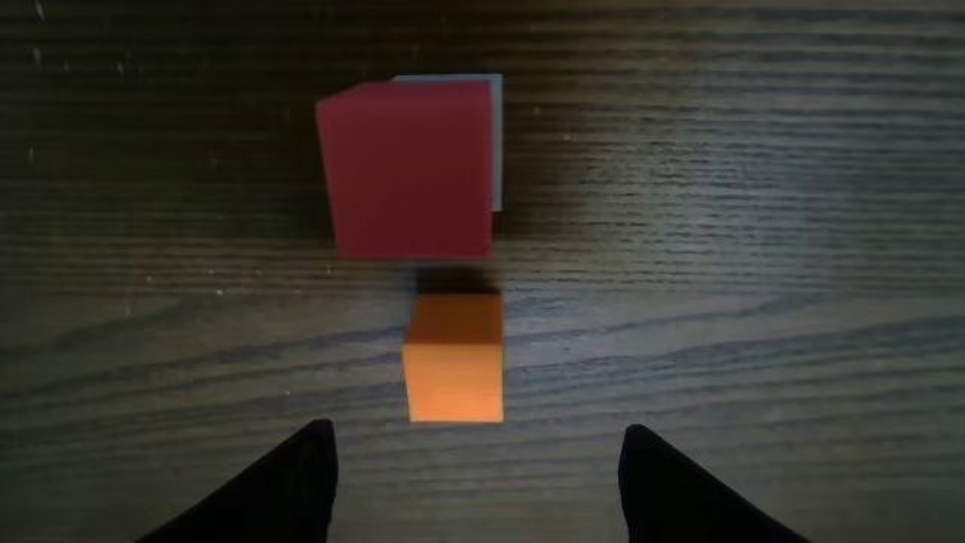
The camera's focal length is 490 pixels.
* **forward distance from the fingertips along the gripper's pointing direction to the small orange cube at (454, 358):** 3.1 centimeters
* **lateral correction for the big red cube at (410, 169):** left 1.0 centimeters
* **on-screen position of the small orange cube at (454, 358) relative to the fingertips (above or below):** above
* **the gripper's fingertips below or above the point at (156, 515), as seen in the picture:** above
